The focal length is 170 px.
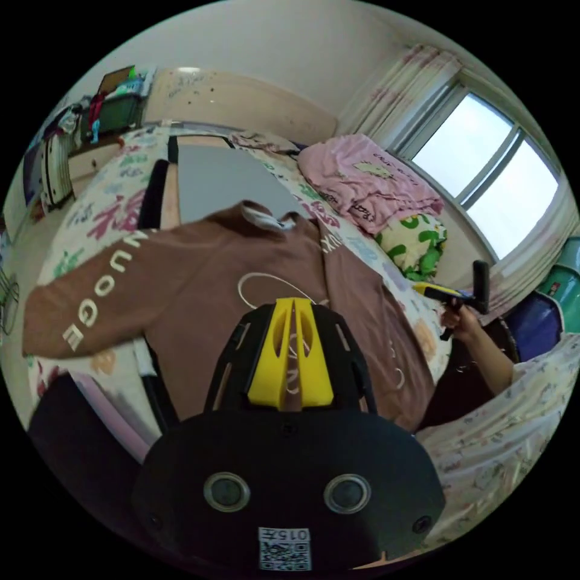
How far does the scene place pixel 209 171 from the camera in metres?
0.460

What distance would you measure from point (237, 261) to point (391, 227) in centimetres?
76.0

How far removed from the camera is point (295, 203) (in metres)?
0.557

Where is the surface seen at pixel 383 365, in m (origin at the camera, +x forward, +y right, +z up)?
(0.310, 0.195, -0.146)

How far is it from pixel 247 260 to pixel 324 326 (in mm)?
243

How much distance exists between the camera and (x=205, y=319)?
221mm

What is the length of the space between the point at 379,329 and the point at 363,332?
65mm

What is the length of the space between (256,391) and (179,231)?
33.7 centimetres

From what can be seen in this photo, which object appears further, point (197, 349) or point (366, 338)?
point (366, 338)

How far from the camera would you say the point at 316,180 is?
0.781m

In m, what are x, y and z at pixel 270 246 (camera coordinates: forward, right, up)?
(0.353, -0.044, 0.106)

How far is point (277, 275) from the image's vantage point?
0.315m

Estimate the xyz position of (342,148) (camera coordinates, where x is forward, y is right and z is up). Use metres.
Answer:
(0.771, 0.308, 0.894)

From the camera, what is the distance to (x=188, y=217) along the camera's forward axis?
309 mm

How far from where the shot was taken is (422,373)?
1.235 feet

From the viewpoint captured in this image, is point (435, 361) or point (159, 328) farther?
point (435, 361)

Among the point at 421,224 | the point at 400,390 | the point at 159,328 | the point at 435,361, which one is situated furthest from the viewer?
the point at 421,224

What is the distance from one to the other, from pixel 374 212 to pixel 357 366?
0.836 m

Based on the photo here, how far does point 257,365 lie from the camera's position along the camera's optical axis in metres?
0.074

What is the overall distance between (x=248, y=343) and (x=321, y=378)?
0.040m

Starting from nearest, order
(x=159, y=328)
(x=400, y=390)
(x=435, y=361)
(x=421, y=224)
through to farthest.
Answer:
(x=159, y=328) → (x=400, y=390) → (x=435, y=361) → (x=421, y=224)

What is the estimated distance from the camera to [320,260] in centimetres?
41.1

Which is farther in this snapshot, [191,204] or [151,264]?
[191,204]
